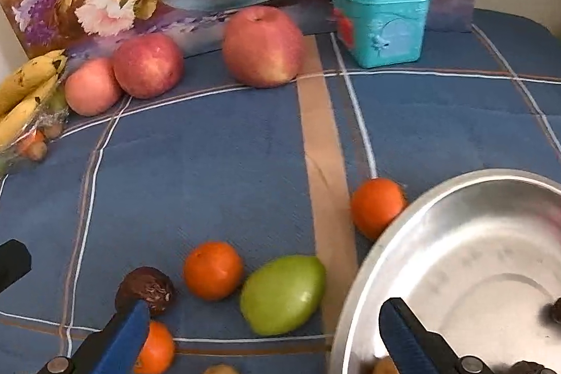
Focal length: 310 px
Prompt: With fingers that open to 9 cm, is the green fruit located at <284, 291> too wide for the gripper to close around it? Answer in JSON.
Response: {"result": false}

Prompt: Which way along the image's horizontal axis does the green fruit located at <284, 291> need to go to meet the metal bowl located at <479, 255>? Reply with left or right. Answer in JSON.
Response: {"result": "right"}

